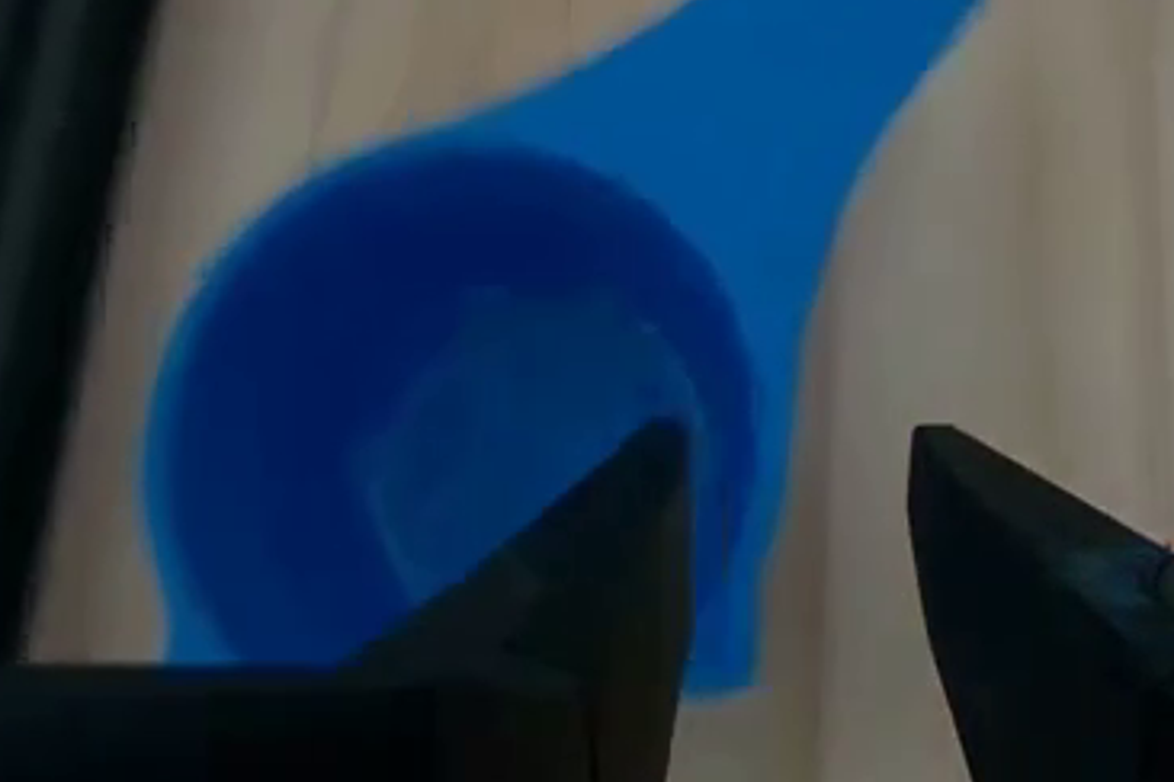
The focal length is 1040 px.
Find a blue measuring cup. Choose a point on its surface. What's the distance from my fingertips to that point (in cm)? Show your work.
Where the fingertips would meet: pixel (825, 479), depth ≈ 11.0 cm
Blue measuring cup: pixel (524, 283), depth ≈ 15.9 cm
Forward = object depth - fingertip depth = 15.9 - 11.0 = 4.9 cm
Right of the fingertips ≈ -4.1 cm
Down from the fingertips ≈ -2.1 cm
Total distance = √(forward² + right² + down²) = √(4.9² + (-4.1)² + (-2.1)²) = 6.7 cm
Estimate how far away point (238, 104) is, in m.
0.184
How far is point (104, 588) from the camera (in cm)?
16.6
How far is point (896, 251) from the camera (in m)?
0.174
